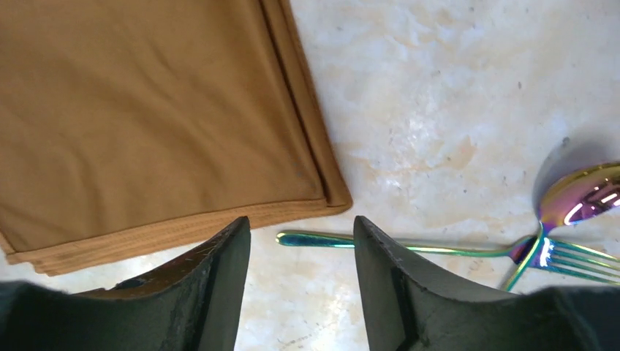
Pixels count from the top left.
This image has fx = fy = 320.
Say the depth of the surface at (15, 78). Tell me briefly. -> About 18.3 cm from the camera.
From where this photo was taken, how far away is the surface at (183, 130)? Tell me briefly. -> It's roughly 18.9 cm from the lens.
The surface at (295, 329) — depth? Tell me briefly. -> 24.6 cm or so.
Say the depth of the surface at (201, 229). Tell me briefly. -> The surface at (201, 229) sits about 21.6 cm away.
For this image, determine the depth of the surface at (463, 32). Tell me briefly. -> Maybe 16.1 cm.
Which is further into the scene, the surface at (383, 297) or the surface at (452, 225)? Tell me briefly. -> the surface at (452, 225)
